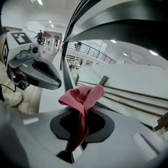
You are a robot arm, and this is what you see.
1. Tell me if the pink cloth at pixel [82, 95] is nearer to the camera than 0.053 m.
No.
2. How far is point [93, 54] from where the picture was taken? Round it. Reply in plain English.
The camera is 4.6 m from point [93, 54].
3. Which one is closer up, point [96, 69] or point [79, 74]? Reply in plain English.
Point [96, 69] is nearer the lens.
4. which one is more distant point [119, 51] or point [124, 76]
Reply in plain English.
It would be point [119, 51].
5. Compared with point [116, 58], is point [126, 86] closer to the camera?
Yes.
